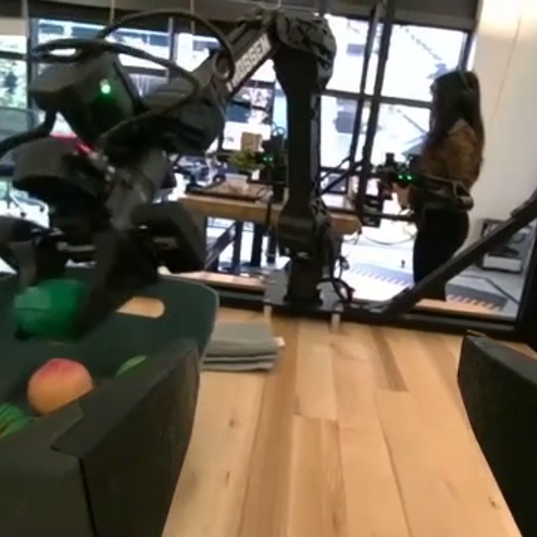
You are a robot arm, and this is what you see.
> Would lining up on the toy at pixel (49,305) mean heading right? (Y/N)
N.
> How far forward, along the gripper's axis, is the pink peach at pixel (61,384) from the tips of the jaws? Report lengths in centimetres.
Approximately 25.3 cm.
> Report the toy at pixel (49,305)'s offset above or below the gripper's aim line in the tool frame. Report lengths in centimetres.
Down 8.1 cm.
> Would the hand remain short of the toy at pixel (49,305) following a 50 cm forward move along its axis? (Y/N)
N.
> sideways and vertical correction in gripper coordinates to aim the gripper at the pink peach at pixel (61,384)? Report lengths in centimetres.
Left 19.6 cm, then down 17.2 cm.
